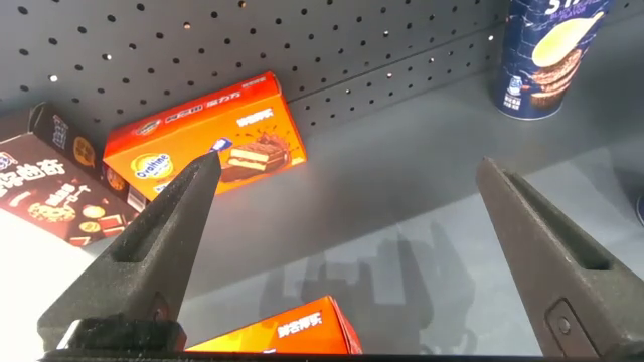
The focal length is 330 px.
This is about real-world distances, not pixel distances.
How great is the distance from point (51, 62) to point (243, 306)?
0.260 meters

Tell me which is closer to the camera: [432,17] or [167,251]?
[167,251]

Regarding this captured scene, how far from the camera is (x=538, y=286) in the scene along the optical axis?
8.8 centimetres

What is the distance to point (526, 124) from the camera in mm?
354

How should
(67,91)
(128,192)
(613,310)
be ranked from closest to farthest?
(613,310)
(67,91)
(128,192)

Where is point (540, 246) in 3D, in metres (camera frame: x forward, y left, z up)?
(0.087, -0.057, -0.017)

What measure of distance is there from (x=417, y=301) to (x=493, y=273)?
6.7 cm

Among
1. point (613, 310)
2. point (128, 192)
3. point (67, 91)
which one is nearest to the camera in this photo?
point (613, 310)

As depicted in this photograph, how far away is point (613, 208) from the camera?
0.937 ft

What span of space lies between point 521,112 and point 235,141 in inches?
11.78

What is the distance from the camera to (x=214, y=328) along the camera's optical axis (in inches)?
11.44

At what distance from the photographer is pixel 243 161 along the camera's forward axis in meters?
0.354

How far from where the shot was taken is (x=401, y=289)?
27.9 centimetres

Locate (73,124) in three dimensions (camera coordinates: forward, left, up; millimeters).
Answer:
(308, 234, 55)

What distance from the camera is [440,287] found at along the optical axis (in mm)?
274

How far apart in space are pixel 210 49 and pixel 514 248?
0.968 feet

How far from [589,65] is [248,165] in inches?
16.32

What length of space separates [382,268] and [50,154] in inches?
11.85

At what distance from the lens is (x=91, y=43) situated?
0.879 feet

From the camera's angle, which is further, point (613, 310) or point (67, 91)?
point (67, 91)

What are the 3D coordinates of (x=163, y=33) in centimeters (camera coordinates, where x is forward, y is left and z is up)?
(28.0, 13.6, 12.7)

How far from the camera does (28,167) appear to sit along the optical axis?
28.0 cm
